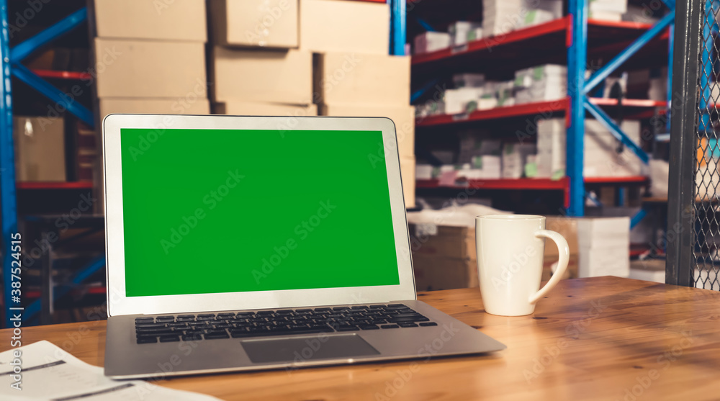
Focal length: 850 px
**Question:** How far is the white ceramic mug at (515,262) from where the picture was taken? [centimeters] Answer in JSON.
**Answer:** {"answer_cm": 82.0}

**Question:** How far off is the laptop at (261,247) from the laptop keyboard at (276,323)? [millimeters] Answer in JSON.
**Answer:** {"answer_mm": 93}

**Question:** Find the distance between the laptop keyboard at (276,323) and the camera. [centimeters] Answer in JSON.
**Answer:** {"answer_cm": 76.7}

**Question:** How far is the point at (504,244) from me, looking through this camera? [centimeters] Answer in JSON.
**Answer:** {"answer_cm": 82.1}

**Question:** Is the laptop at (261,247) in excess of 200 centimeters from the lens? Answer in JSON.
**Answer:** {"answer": false}

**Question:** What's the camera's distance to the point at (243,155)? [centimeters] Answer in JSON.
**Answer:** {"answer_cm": 84.3}

